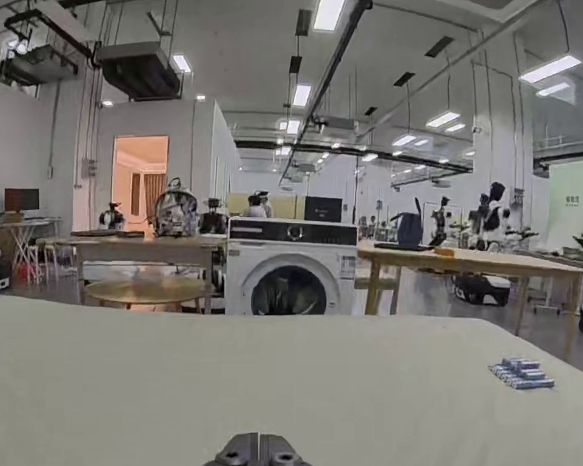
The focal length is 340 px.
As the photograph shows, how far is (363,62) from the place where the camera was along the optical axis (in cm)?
862.6

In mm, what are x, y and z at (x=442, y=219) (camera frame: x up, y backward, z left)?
(345, -6513, -2994)

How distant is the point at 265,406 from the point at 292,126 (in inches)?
355.79

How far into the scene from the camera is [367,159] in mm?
8381

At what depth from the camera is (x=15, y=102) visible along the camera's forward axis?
4.443m

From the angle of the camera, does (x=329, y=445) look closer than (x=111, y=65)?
Yes

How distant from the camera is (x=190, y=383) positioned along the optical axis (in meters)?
0.549

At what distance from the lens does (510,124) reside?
236.78 inches

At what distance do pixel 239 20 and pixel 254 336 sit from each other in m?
7.910

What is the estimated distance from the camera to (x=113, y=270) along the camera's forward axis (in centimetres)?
204.9

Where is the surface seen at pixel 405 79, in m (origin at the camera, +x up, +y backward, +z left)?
(4.422, -9.003, -3.265)

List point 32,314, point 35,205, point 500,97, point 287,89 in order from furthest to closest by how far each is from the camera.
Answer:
1. point 287,89
2. point 500,97
3. point 35,205
4. point 32,314

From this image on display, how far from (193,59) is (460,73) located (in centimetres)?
663.9

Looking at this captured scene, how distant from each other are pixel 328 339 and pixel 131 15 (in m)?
7.989

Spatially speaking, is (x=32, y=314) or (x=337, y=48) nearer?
(x=32, y=314)

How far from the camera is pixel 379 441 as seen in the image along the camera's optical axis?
0.417 m

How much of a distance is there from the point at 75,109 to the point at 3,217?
251.9 cm

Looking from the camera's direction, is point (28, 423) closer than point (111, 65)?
Yes

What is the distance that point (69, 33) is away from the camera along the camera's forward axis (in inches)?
144.82

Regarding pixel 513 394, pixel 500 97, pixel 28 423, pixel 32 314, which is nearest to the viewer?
pixel 28 423

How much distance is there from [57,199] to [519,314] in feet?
22.700

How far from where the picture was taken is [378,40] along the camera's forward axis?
7.440 metres

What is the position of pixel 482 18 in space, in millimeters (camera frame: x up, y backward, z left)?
(4497, -5607, -3928)
